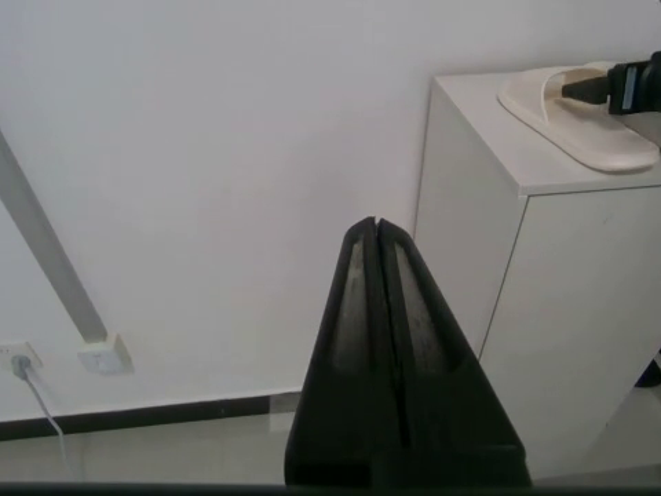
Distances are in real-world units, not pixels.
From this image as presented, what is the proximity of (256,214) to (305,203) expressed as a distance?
0.206ft

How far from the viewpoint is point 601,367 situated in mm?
457

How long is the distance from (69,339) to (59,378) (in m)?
0.10

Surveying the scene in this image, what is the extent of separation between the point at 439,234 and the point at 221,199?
0.875ft

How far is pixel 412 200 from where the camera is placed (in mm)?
588

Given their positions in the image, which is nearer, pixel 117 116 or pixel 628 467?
pixel 117 116

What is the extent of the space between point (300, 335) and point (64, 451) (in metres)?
0.49

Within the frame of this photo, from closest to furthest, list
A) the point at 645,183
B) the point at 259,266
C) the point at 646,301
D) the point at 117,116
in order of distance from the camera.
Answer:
the point at 645,183 → the point at 646,301 → the point at 117,116 → the point at 259,266

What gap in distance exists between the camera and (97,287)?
0.62m

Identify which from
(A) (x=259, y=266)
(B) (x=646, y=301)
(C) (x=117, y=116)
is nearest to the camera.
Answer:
(B) (x=646, y=301)

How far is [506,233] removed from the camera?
330mm

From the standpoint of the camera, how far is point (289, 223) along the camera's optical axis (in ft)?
1.94

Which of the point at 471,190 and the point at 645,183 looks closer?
the point at 645,183

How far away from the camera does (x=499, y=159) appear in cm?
33.1

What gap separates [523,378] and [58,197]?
1.822 ft

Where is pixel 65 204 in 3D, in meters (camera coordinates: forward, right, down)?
(0.539, -0.314, -0.052)

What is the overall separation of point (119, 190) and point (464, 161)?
1.289ft

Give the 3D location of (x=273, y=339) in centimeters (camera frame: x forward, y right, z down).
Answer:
(72.7, -9.1, 14.8)

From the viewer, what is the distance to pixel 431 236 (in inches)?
21.02

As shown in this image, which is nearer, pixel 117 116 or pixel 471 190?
pixel 471 190

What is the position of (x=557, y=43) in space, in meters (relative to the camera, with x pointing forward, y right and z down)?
(0.490, 0.251, -0.226)

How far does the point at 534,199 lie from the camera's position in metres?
0.30

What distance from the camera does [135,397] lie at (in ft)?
2.56
